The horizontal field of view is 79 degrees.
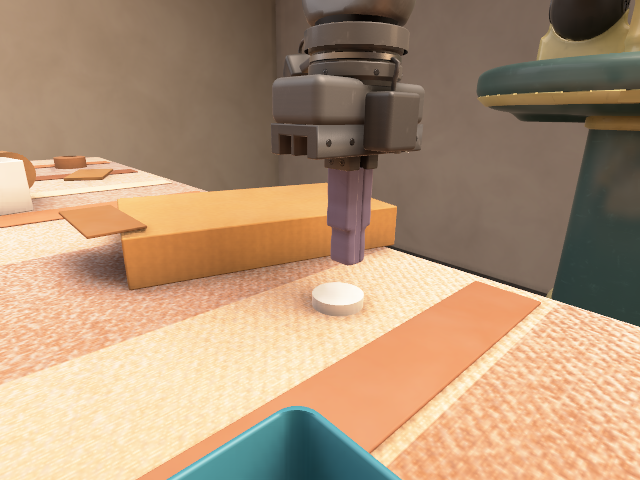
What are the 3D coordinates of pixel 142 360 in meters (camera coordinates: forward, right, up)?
(0.252, -0.116, -0.079)

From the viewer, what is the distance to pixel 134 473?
0.17 m

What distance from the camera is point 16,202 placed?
596 millimetres

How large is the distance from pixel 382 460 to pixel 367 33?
230 mm

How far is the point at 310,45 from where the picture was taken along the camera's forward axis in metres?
0.24

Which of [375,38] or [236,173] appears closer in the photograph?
[375,38]

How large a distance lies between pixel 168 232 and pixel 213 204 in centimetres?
11.4

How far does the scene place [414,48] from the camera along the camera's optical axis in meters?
2.40

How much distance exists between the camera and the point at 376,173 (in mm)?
2817

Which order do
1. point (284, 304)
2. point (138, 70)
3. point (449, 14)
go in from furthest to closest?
1. point (138, 70)
2. point (449, 14)
3. point (284, 304)

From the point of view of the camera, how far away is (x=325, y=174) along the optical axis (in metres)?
3.21

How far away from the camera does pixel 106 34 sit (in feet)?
8.11

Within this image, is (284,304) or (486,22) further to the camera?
(486,22)

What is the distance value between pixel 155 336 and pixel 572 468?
0.26 metres

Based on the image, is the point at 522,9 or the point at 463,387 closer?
the point at 463,387

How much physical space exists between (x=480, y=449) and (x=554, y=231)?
2.18m

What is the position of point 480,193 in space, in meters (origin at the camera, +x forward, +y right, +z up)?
(2.281, 0.951, 0.275)

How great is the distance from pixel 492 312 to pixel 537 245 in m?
2.08

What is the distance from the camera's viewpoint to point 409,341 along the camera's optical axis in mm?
272

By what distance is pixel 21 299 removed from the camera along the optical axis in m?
0.33

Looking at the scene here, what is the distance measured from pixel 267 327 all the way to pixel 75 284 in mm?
202

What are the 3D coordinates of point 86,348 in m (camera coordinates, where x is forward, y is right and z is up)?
(0.264, -0.160, -0.074)

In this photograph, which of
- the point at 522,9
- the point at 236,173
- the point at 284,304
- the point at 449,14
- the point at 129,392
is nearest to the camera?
the point at 129,392
